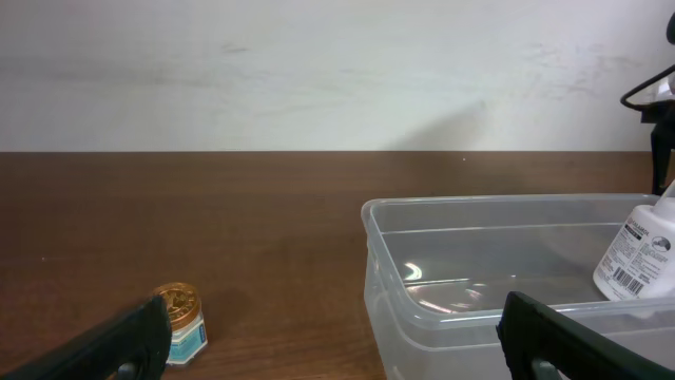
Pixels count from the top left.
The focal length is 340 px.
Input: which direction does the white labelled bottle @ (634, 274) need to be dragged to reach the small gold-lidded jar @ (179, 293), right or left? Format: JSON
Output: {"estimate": "left"}
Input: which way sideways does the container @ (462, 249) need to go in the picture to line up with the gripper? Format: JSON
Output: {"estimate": "left"}
